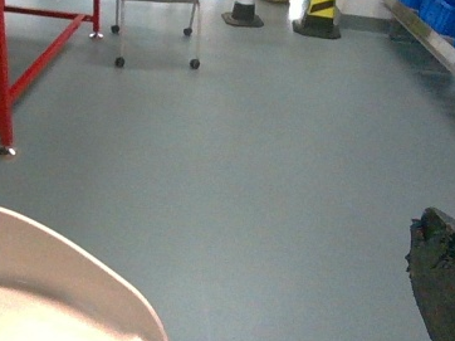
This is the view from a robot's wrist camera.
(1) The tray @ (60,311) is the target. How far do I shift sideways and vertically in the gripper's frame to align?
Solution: left: 2.5 inches, down: 7.1 inches
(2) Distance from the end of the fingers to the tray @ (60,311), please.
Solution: ~8.7 inches
